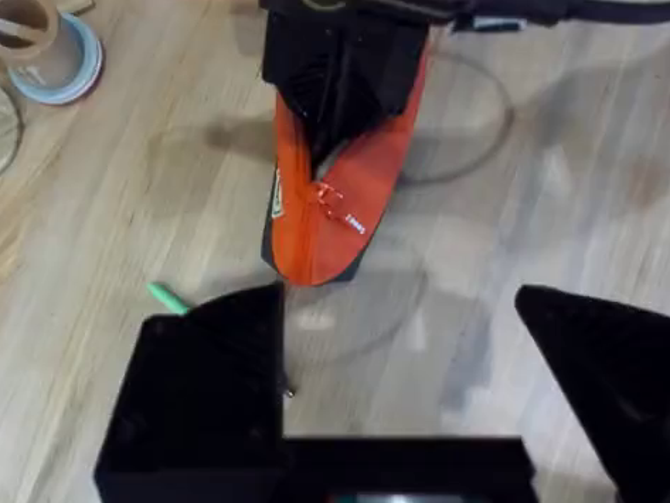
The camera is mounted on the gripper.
camera range to the spot at pixel (546, 411) (inches): 16.0
the tape roll located at (50, 54) → the pen located at (169, 296) length (inches): 8.2
the spot at pixel (483, 74) → the spot at pixel (380, 350) length (inches): 9.5
measured depth of the pen located at (169, 296) (inches): 15.9
line length the spot at pixel (587, 261) to the spot at pixel (527, 210) (inches): 2.3
the spot at pixel (201, 91) to the spot at pixel (546, 411) straight line (inches): 14.8
the tape roll located at (50, 54) camera range (inches): 14.9
the spot at pixel (587, 261) camera depth (inches): 16.6
